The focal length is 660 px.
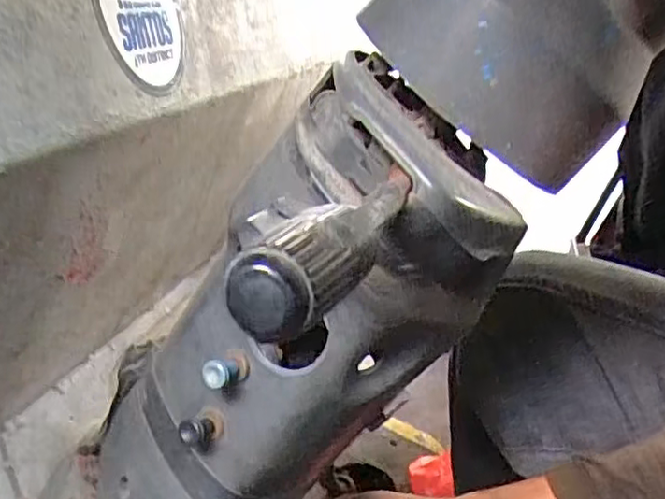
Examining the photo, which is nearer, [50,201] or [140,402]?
[50,201]

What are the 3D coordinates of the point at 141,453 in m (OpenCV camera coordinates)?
(-0.098, 0.105, 0.324)

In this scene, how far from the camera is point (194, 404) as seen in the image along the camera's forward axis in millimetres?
303

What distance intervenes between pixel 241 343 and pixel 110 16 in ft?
0.552

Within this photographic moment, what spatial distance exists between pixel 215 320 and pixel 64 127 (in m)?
0.104

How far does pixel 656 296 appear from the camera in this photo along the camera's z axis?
0.462 meters

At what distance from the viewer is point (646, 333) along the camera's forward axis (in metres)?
0.447

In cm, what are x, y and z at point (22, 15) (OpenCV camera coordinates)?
(-12.0, -9.0, 25.5)

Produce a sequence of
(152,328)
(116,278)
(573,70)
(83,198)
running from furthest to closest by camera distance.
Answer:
(152,328)
(116,278)
(83,198)
(573,70)

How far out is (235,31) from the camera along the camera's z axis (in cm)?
45.6

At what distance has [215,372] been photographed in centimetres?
27.5

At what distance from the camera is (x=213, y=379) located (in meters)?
0.275

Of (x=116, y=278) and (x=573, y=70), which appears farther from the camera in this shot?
(x=116, y=278)

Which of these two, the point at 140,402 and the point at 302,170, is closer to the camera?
the point at 302,170

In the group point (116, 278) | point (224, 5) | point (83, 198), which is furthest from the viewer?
point (224, 5)

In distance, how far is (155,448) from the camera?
31.8cm

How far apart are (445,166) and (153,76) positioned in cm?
17.9

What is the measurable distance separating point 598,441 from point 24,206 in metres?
0.392

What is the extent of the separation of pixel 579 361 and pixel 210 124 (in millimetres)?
296

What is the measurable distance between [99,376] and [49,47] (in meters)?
0.239

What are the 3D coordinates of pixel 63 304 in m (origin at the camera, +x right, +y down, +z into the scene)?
(-0.144, 0.029, 0.341)

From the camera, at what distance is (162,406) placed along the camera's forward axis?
0.317 meters

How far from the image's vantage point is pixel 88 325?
387mm
